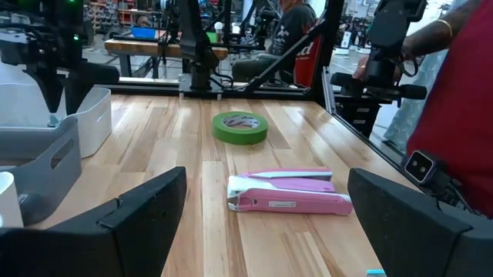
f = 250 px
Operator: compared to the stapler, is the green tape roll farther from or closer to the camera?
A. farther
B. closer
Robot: A
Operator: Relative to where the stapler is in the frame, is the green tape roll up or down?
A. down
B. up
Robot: B
